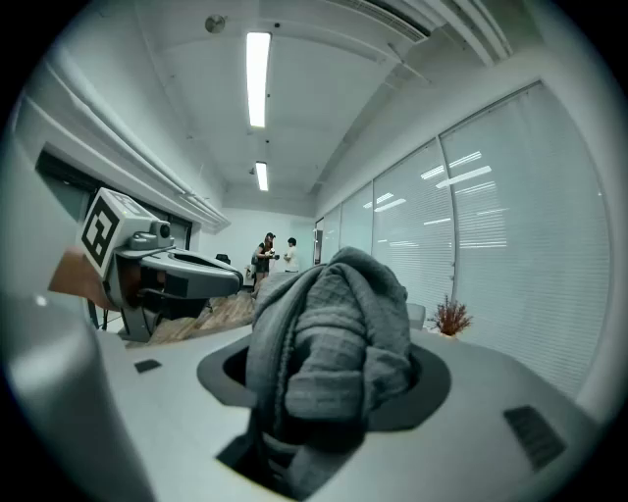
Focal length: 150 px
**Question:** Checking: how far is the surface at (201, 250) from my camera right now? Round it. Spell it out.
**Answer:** three hundred twenty-nine centimetres

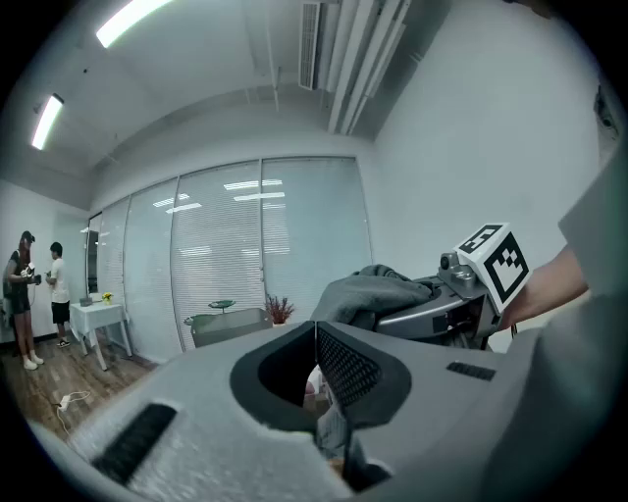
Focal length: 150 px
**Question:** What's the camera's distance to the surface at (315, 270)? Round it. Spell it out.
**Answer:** one hundred thirty-seven centimetres

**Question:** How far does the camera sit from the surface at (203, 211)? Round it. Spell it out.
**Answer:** one hundred thirty-four centimetres

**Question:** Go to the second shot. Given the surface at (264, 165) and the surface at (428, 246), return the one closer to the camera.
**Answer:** the surface at (428, 246)

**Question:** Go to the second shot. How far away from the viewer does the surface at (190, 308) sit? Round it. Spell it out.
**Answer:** one hundred twenty-three centimetres

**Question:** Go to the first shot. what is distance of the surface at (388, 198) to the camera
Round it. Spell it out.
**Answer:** one hundred sixty-seven centimetres

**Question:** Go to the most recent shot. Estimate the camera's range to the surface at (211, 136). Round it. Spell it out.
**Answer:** one hundred forty-one centimetres

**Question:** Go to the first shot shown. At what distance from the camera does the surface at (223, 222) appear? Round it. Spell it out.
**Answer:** four hundred ten centimetres

